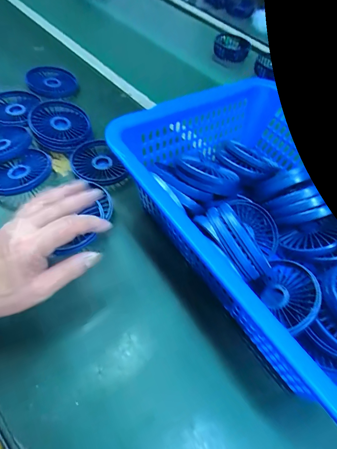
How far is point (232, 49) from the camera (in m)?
0.728
